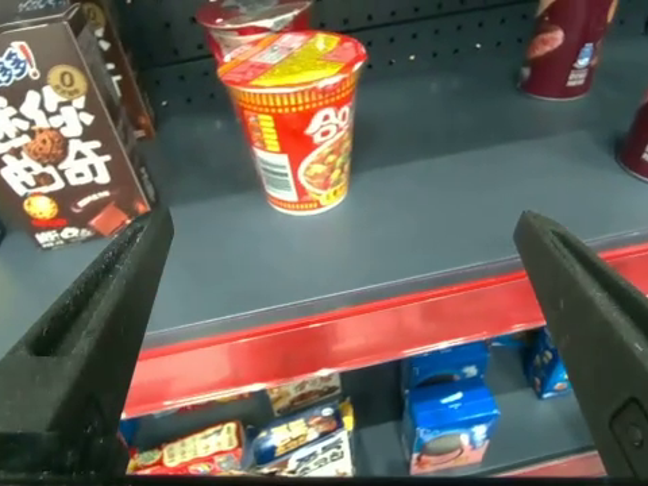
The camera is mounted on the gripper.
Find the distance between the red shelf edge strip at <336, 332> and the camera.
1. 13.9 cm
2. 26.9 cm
2. 26.9 cm

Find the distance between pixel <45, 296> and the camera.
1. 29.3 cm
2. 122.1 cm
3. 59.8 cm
1. 29.3 cm

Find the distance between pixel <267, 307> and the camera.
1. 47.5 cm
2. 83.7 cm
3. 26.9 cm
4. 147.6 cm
3. 26.9 cm

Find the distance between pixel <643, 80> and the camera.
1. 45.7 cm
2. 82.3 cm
1. 45.7 cm

